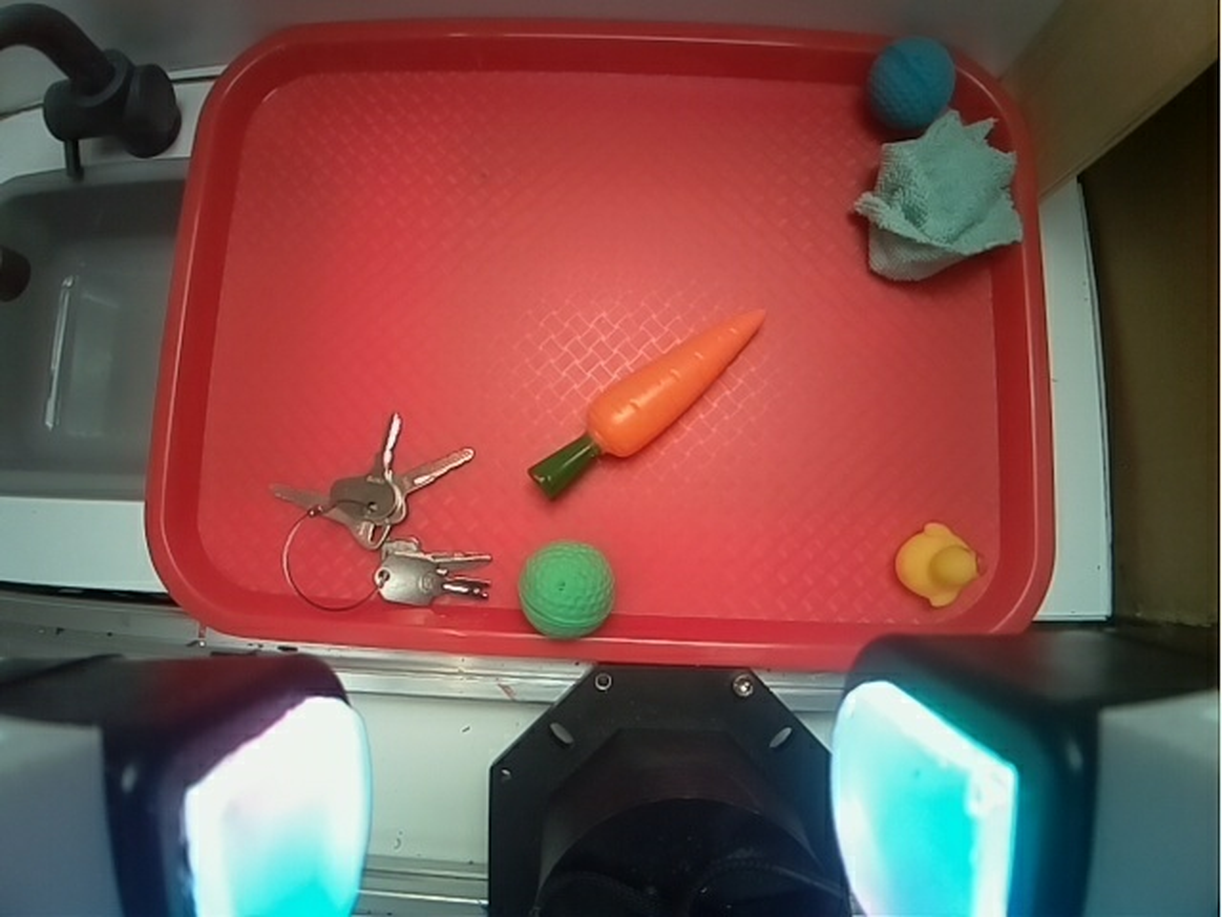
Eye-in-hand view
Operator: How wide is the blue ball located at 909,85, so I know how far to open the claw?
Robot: About 3.8 centimeters across.
